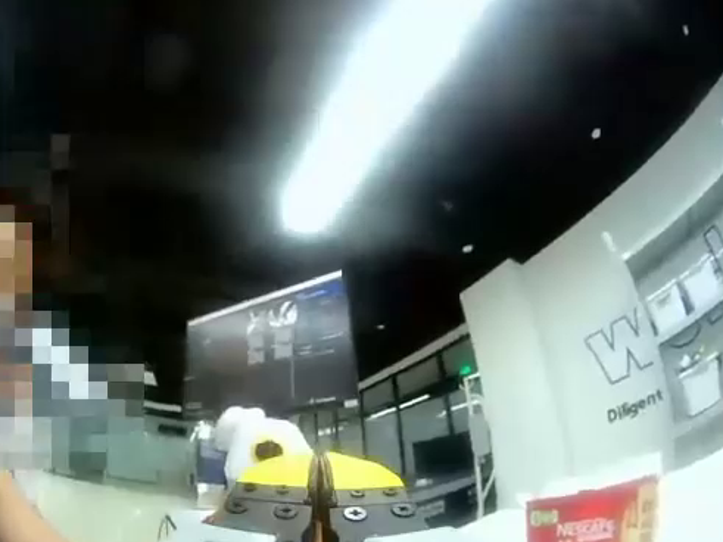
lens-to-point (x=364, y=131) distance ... 1.59 m
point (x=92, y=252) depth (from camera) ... 1.99 m
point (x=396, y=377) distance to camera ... 4.40 m
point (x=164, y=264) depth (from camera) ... 2.31 m
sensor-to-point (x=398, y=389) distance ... 4.29 m
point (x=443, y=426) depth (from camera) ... 3.46 m
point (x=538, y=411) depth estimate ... 2.07 m
